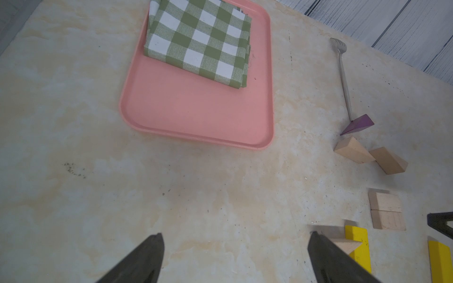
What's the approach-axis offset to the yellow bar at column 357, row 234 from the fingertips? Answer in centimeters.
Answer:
Something like 9.7 centimeters.
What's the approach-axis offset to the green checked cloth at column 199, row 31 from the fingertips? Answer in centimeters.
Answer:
Something like 24.8 centimeters.
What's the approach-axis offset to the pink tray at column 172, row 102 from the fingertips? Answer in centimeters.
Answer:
Something like 16.9 centimeters.
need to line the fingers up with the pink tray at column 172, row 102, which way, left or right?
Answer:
Hmm, left.
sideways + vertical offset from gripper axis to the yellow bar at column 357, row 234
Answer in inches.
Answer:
In the gripper's own frame, pointing the fingers straight at the yellow bar at column 357, row 234 calls for a shift of 7.8 inches right and 5.3 inches down.
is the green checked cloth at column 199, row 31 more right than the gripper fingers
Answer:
No.
